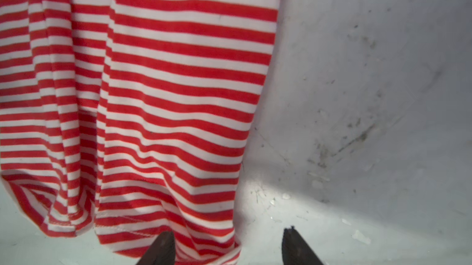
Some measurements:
The three-part move needed to put the fingertips on the striped cloth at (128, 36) is 5.3 centimetres left, 7.8 centimetres up and 5.4 centimetres forward.
